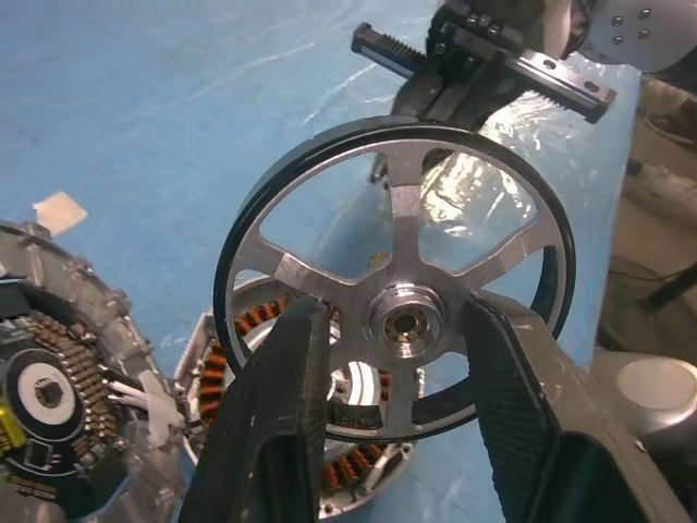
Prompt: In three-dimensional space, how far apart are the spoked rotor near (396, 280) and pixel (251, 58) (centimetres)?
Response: 34.3 cm

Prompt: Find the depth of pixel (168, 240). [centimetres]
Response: 23.2 cm

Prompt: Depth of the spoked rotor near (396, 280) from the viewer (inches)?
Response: 3.7 in

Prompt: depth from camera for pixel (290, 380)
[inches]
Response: 2.5 in

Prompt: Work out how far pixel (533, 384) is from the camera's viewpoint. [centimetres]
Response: 6.1 cm

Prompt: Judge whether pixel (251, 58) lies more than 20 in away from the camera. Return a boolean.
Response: false

